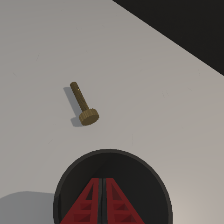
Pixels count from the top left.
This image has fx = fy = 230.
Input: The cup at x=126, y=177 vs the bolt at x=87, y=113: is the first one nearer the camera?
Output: Yes.
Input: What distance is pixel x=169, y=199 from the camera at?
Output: 16.3 cm.
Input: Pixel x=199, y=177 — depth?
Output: 28.9 cm.
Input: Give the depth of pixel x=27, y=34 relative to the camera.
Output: 36.2 cm.
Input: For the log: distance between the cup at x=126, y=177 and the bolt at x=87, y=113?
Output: 10.7 cm.
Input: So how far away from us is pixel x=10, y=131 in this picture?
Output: 26.7 cm.
